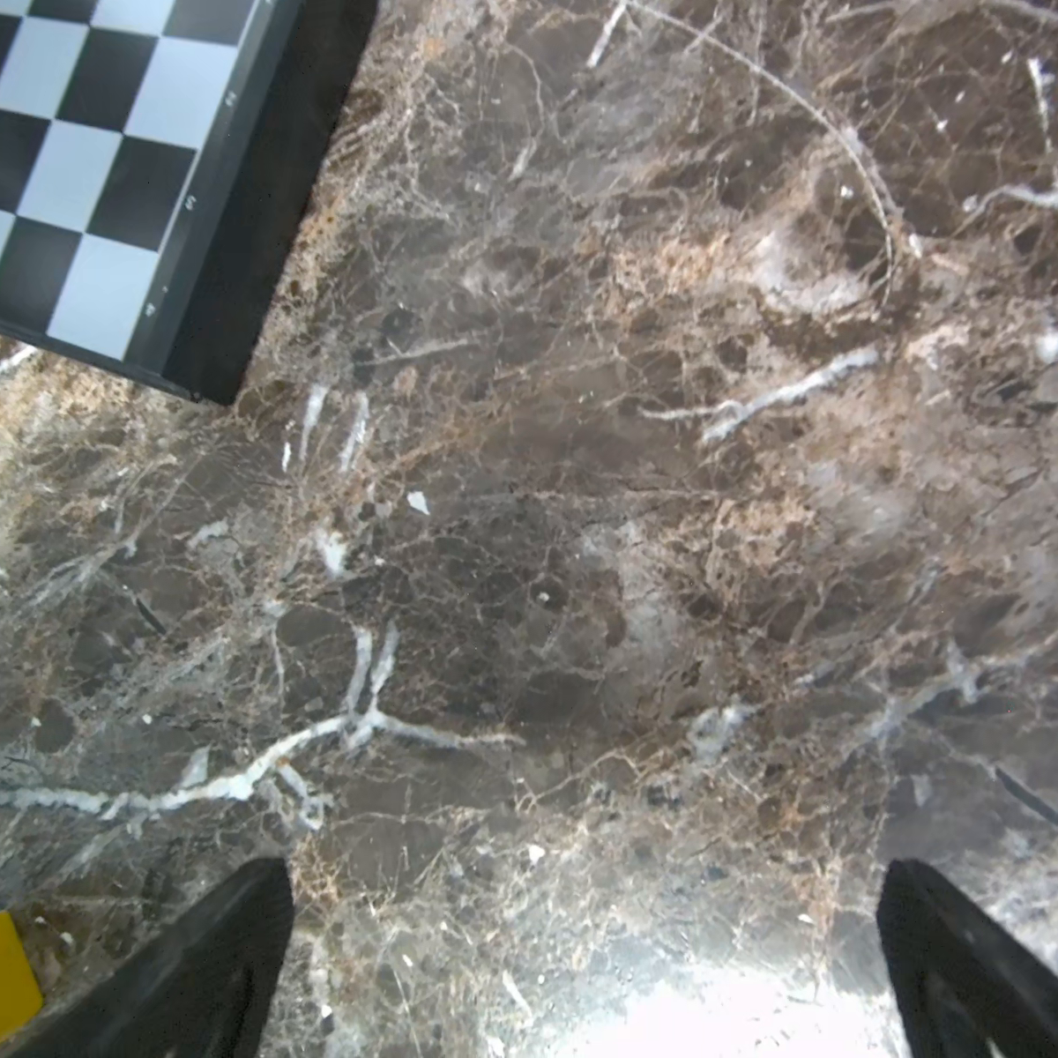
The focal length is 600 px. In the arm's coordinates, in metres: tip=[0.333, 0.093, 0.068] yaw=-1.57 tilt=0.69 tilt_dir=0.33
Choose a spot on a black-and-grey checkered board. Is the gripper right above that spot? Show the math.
Black-and-grey checkered board: pixel (0, 166)
Where the gripper would land: (644, 800)
Gap right in the image ≈ -0.207 m
Gap up in the image ≈ 0.182 m
Image right, in the arm's axes = (cos(yaw), sin(yaw)) = (cos(-1.57), sin(-1.57)) = (0.001, -1.000)
Image up, in the arm's axes = (-sin(yaw), cos(yaw)) = (1.000, 0.001)
Move = gap right × image right + gap up × image up = -0.207 × (0.001, -1.000) + 0.182 × (1.000, 0.001) = (0.182, 0.207) m
New position = tip + move = (0.333, 0.093) + (0.182, 0.207) = (0.515, 0.300) m
Length of the move = √(0.182² + 0.207²) = 0.276 m
Lined up (within 0.02 m)? 0.276 ≥ 0.02, so no
